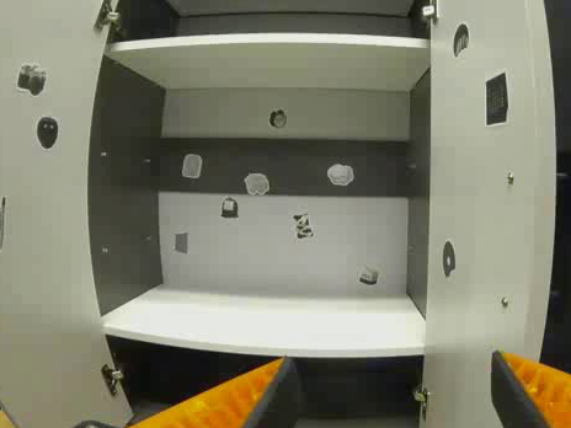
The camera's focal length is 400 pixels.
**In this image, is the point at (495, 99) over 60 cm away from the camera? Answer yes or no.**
No

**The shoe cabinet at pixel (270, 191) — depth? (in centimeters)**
79.8 cm or so.

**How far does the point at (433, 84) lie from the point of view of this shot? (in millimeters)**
423 mm.

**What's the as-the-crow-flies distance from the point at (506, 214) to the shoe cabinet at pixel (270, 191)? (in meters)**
0.594 m

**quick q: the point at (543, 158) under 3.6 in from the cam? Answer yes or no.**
No

